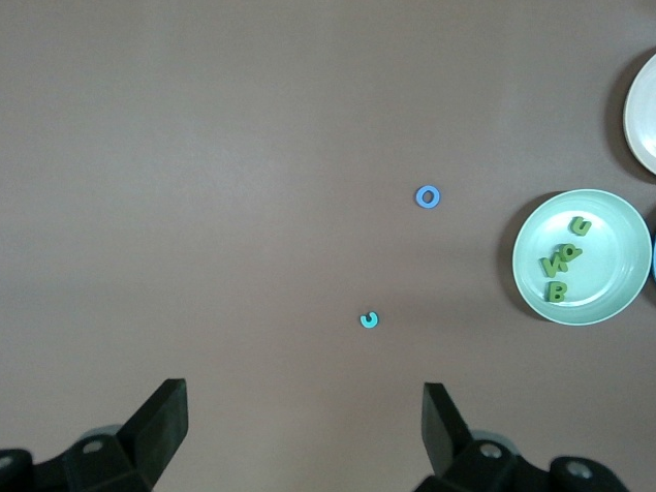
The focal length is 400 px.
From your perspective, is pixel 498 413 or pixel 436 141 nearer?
pixel 436 141

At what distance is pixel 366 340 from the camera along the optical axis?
61.5 centimetres

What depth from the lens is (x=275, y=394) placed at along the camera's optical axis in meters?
0.628

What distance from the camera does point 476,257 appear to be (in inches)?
23.54

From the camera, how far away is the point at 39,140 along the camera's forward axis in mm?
597

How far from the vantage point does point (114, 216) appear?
23.85 inches

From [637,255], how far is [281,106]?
22.05 inches

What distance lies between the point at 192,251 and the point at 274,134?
21.4cm

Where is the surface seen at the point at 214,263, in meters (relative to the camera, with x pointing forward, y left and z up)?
(0.609, 0.173, -0.026)

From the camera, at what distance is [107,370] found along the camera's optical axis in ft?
2.071

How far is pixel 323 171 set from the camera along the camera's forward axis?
591 mm

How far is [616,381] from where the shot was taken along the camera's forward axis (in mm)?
612

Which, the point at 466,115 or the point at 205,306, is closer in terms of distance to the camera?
the point at 466,115

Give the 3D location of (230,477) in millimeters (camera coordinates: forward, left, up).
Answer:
(645, 158, -377)

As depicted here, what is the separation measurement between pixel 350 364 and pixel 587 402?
376 mm

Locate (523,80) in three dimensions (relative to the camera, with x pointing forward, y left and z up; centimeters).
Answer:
(57.0, -28.0, 23.8)

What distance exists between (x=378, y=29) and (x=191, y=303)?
489 millimetres

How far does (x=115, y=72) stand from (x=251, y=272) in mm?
352

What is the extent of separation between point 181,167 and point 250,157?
10.5 cm

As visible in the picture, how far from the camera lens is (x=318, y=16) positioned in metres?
0.569

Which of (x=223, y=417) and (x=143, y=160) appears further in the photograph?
(x=223, y=417)
